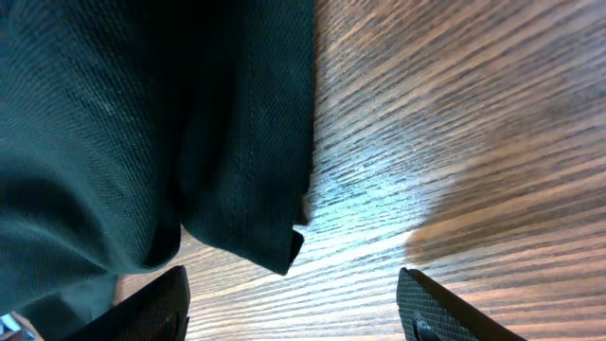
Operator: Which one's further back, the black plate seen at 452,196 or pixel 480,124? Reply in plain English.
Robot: The camera can't see the black plate from here.
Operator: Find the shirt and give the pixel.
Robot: 284,248
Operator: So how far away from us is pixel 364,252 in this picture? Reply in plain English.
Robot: 4.1 inches, roughly.
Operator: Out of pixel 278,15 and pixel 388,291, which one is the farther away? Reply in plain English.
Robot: Pixel 388,291.
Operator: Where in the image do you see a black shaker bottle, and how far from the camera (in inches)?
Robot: The camera can't see the black shaker bottle from here.
